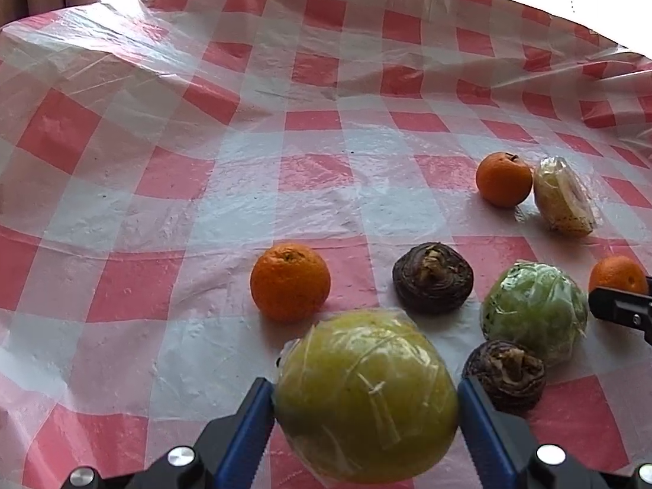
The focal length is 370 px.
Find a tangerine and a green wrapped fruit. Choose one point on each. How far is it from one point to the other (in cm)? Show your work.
Tangerine: at (289, 281), depth: about 16.3 cm
Green wrapped fruit: at (535, 312), depth: about 16.2 cm
Difference across the image: about 11.7 cm
Depth difference = 16.3 - 16.2 = 0.1 cm
Total distance = sqrt(difference across the image^2 + depth difference^2) = sqrt(11.7^2 + 0.1^2) = 11.7 cm
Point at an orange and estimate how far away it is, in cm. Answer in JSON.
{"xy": [617, 273], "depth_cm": 17.7}
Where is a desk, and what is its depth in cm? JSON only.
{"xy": [132, 199], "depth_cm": 22.2}
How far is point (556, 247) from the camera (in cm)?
23.7
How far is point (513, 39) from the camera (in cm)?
44.5
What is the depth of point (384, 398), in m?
0.10
